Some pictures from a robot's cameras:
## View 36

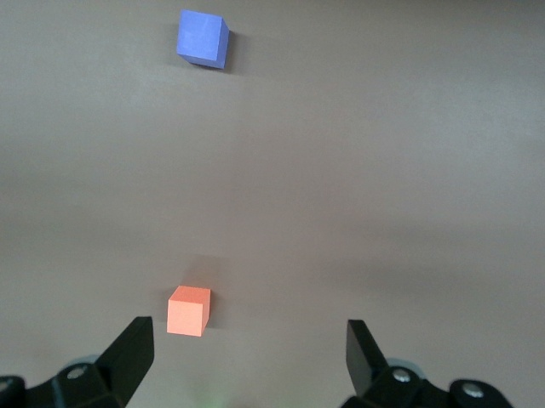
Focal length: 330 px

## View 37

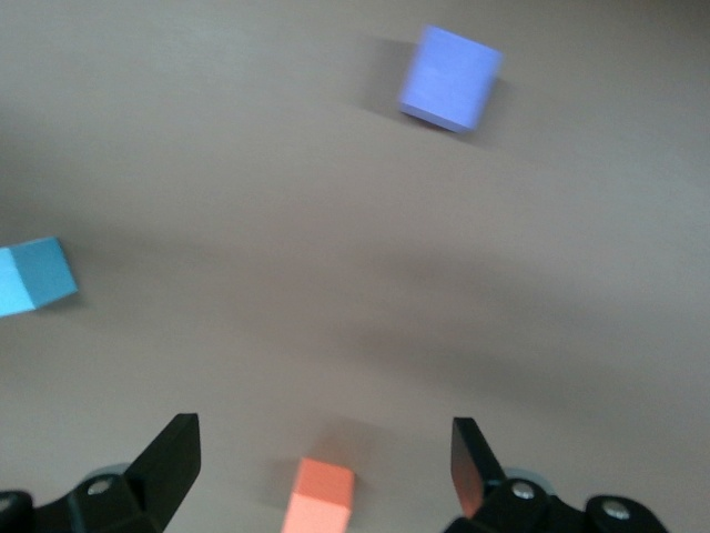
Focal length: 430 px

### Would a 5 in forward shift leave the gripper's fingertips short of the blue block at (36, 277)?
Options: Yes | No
Yes

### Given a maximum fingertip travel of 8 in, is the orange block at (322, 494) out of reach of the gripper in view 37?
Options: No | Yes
Yes

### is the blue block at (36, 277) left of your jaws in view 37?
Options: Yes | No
Yes

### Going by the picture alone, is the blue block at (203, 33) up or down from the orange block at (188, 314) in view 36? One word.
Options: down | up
up

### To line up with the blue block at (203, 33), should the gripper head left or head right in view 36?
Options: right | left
left

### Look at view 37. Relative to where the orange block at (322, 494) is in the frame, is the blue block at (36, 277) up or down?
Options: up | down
up

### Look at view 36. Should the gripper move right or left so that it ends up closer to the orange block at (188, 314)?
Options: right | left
left

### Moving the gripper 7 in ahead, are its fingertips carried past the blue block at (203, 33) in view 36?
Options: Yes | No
No

